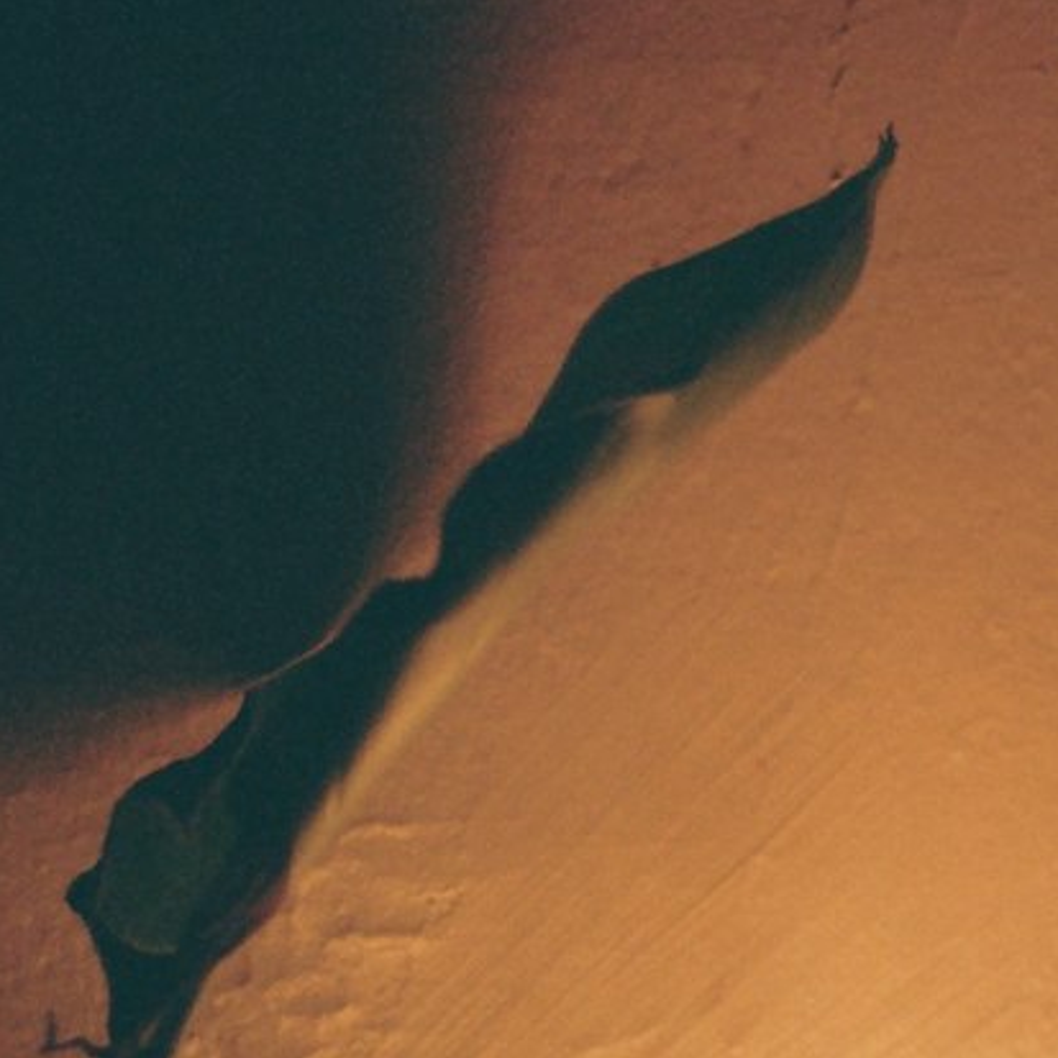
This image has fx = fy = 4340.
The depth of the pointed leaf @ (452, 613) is 33.9 inches.
